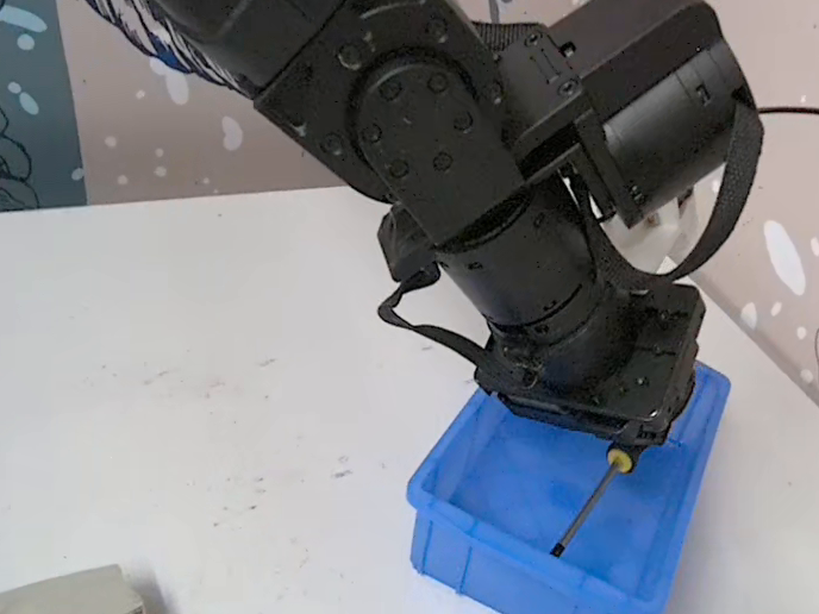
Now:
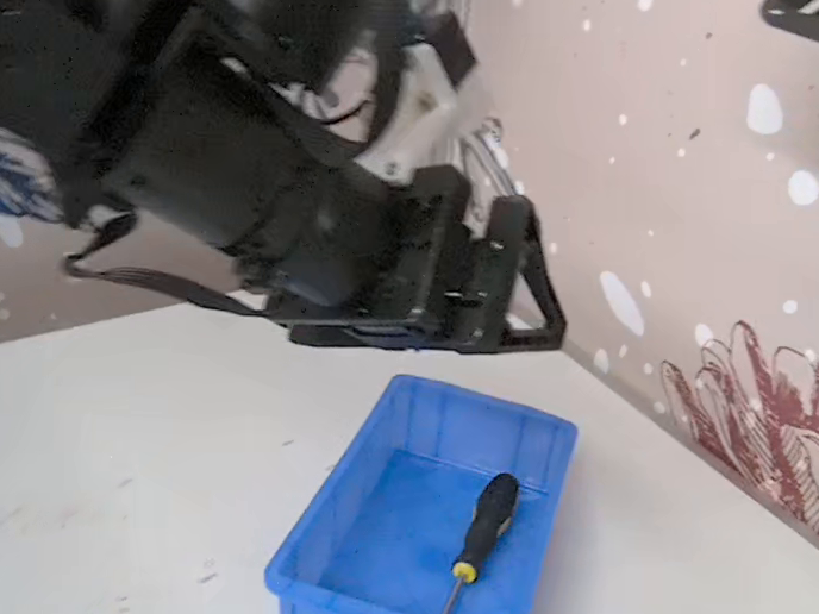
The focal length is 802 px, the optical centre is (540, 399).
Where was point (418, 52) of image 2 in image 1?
moved
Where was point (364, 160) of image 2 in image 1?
moved
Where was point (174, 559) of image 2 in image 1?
[310, 449]
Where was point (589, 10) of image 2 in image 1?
out of view
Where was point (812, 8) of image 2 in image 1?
out of view
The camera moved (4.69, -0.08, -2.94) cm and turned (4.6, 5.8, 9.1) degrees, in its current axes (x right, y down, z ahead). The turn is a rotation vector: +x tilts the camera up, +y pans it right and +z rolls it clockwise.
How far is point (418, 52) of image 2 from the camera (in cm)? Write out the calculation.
Match in image 1: it moved, so can't triangulate
Depth ≈ 33.4 cm
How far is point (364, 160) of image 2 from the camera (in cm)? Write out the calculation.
Match in image 1: it moved, so can't triangulate
Depth ≈ 31.8 cm
